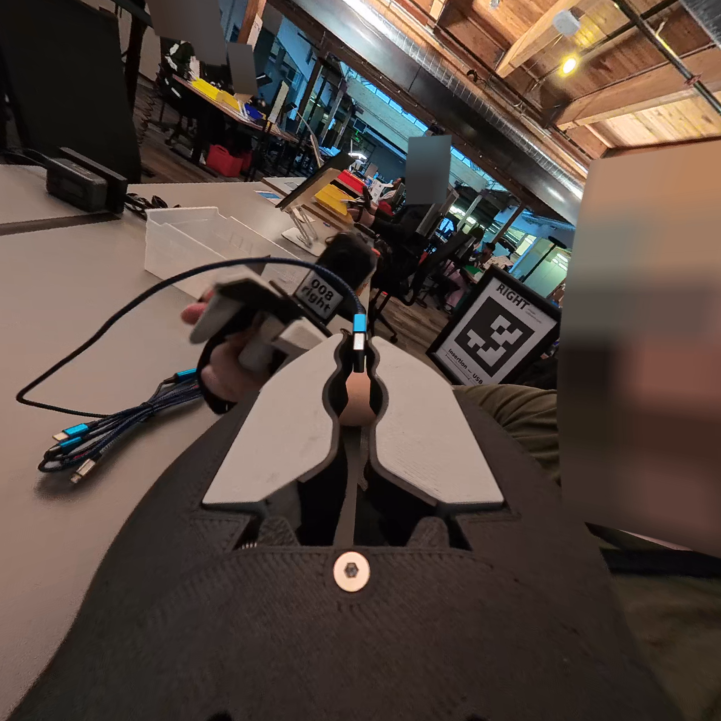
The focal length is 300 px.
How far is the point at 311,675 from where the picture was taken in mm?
40

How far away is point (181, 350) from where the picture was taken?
0.43m

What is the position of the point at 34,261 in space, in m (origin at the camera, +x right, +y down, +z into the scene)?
(-0.443, -0.135, 0.415)

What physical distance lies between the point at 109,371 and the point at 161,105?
5.90 m

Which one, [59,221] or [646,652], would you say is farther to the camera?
[59,221]

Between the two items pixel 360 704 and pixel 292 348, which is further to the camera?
pixel 292 348

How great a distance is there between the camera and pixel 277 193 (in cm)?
173.0

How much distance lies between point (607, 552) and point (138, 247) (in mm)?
804

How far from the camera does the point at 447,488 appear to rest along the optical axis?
0.219ft

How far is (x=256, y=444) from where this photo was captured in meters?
0.08

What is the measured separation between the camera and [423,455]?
0.07 metres

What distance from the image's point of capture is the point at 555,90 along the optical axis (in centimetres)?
457.1

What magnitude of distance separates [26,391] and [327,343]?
0.34 metres

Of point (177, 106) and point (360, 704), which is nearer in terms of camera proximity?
point (360, 704)

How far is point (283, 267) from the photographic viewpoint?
69.4 centimetres

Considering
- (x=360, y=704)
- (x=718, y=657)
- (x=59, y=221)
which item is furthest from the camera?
(x=59, y=221)

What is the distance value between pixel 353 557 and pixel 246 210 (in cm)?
135.5

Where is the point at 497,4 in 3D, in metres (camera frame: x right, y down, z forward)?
(1.682, -4.353, 3.707)

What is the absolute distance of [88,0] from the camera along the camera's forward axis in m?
3.24

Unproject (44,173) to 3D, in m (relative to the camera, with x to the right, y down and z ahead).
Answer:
(-0.613, -0.365, 0.592)

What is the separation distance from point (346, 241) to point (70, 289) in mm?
403

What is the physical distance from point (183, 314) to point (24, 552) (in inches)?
7.82

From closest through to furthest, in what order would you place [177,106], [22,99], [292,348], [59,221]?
[292,348]
[59,221]
[22,99]
[177,106]
